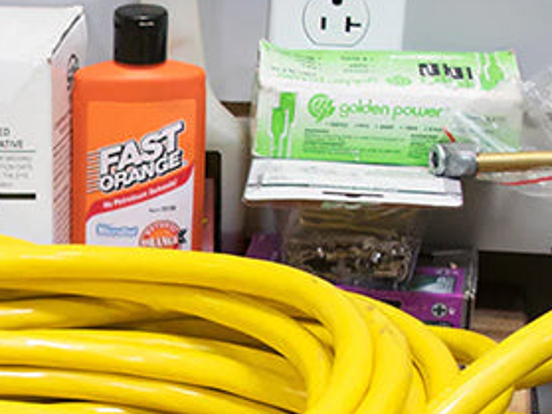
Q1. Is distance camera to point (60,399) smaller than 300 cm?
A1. yes

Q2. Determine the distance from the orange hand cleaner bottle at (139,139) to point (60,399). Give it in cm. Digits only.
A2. 15

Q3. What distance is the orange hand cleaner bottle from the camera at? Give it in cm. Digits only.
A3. 129

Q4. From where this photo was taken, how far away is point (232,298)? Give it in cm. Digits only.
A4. 122

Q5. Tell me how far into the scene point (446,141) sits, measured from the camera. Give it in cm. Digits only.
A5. 130

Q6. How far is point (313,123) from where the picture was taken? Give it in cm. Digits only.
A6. 131

